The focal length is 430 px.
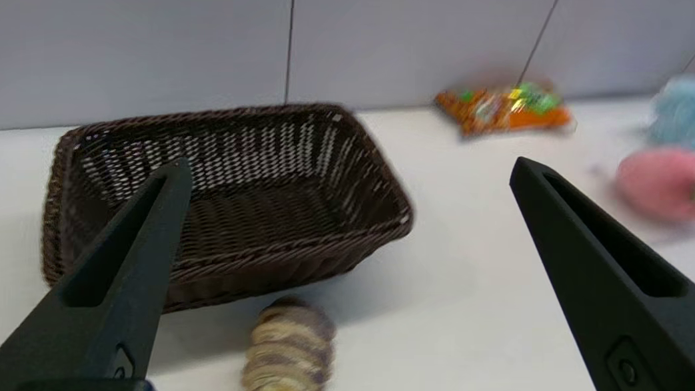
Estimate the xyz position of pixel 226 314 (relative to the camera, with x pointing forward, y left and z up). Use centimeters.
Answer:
(39.7, 11.4, -11.1)

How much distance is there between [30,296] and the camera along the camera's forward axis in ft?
1.241

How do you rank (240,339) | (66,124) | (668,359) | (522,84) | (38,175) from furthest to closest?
(522,84) → (66,124) → (38,175) → (240,339) → (668,359)

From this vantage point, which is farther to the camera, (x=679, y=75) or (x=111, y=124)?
(x=679, y=75)

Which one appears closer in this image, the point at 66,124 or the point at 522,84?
the point at 66,124

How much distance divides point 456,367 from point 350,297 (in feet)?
0.379

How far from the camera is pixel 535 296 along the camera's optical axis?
46.6cm

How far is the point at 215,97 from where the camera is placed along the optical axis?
59.6 centimetres

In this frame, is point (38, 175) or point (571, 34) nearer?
point (38, 175)

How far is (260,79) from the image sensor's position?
0.599 meters

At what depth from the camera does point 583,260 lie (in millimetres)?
92

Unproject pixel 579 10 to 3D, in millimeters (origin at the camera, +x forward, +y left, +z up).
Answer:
(687, -363, 292)

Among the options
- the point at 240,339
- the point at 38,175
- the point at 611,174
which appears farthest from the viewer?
the point at 611,174

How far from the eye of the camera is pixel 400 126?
67.5 centimetres

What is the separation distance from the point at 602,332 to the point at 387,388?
1.039 feet

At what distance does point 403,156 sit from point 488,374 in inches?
12.44

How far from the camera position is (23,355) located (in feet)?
0.199

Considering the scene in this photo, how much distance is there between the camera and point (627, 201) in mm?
615

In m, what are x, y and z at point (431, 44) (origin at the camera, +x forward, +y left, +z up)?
(0.647, -0.124, 0.227)

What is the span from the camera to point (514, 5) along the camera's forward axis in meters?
0.643

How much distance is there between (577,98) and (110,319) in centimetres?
92.3

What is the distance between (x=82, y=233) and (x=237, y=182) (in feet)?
0.573

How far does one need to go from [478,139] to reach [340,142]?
29.1 cm
